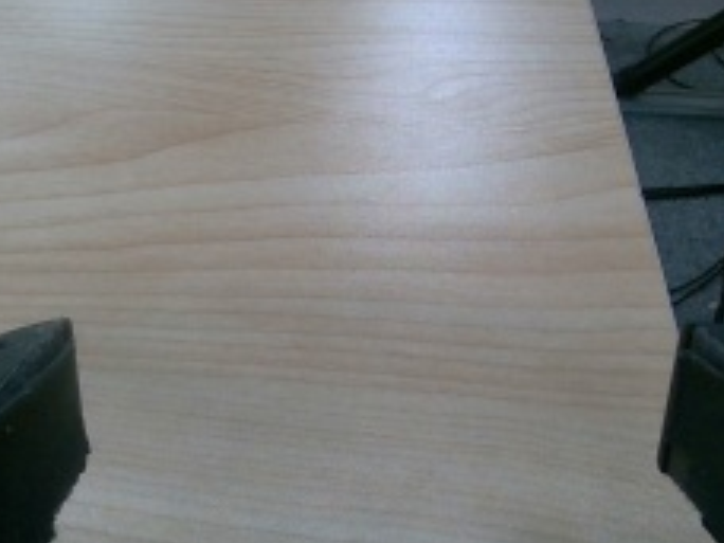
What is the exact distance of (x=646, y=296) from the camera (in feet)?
0.498

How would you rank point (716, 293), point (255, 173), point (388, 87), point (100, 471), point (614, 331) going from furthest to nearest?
point (716, 293)
point (388, 87)
point (255, 173)
point (614, 331)
point (100, 471)

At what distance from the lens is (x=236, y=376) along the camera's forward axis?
13.3 cm

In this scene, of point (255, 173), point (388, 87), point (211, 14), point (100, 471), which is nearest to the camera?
point (100, 471)

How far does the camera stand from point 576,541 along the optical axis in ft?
0.375

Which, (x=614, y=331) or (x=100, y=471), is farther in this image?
(x=614, y=331)

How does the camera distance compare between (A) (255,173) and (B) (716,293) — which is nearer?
(A) (255,173)

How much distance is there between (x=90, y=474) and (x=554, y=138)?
141 millimetres

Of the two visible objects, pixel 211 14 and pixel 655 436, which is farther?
pixel 211 14

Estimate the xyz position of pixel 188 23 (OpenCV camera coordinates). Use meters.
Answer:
(-0.056, -0.079, 0.222)

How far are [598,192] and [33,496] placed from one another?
0.145 metres

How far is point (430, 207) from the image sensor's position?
0.168 metres

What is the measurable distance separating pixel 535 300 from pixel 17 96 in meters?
0.151

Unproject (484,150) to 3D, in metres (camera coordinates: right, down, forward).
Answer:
(0.031, -0.031, 0.184)

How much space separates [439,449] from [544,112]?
11.1cm

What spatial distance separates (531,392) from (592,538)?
29 mm

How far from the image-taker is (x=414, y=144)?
0.604 feet

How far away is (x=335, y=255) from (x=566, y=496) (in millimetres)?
69

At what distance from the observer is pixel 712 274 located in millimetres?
1209

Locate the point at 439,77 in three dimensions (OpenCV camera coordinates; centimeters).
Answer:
(2.2, -5.6, 20.6)

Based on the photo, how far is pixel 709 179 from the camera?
4.487ft

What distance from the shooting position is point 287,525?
0.113 meters

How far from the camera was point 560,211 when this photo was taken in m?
0.170
